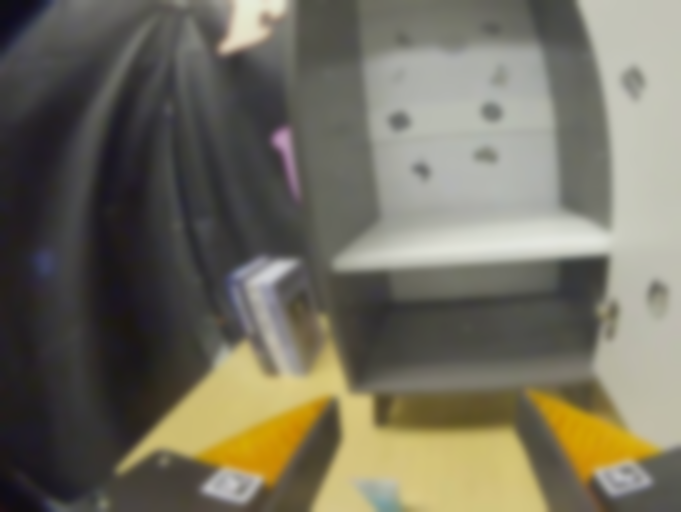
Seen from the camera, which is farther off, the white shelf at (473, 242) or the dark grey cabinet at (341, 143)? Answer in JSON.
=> {"answer": "dark grey cabinet"}
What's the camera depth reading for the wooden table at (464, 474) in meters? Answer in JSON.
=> {"answer_m": 0.335}
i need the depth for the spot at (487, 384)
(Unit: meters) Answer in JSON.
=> {"answer_m": 0.370}
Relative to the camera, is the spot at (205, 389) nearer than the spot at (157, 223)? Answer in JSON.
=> {"answer": true}
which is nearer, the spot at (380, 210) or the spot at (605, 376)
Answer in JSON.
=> {"answer": "spot at (605, 376)"}
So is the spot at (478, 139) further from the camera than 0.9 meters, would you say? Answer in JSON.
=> {"answer": false}
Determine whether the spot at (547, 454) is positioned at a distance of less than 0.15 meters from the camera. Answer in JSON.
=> {"answer": true}
